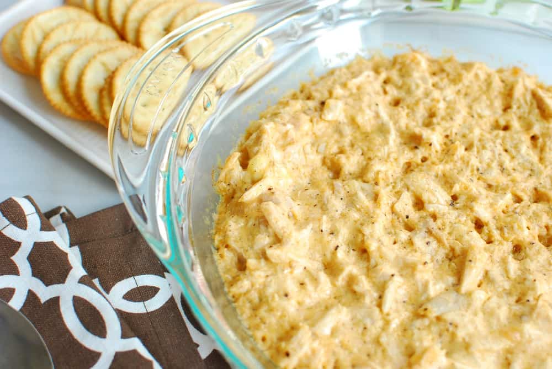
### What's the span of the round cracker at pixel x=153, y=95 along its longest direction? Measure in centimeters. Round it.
Maybe 5 cm.

